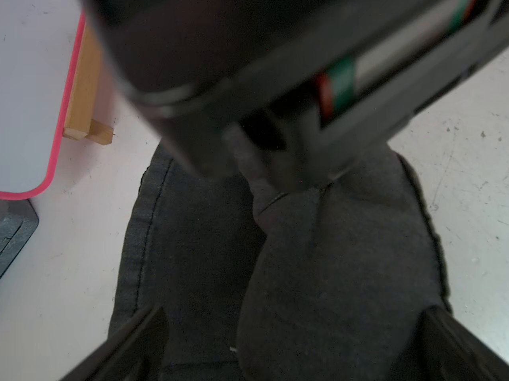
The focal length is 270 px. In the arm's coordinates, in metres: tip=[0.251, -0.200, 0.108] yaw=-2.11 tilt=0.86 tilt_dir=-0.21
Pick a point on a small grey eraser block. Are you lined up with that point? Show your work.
Small grey eraser block: pixel (10, 226)
Going straight down, the gripper lands at: (341, 295)
Gap right in the image ≈ -0.374 m
Gap up in the image ≈ 0.060 m
Image right, in the arm's axes = (cos(yaw), sin(yaw)) = (cos(-2.11), sin(-2.11)) = (-0.513, -0.858)
Image up, in the arm's axes = (-sin(yaw), cos(yaw)) = (0.858, -0.513)
Move = gap right × image right + gap up × image up = -0.374 × (-0.513, -0.858) + 0.060 × (0.858, -0.513) = (0.243, 0.290) m
New position = tip + move = (0.251, -0.200) + (0.243, 0.290) = (0.494, 0.090) m
Length of the move = √(0.243² + 0.290²) = 0.378 m
Lined up (within 0.02 m)? 0.378 ≥ 0.02, so no
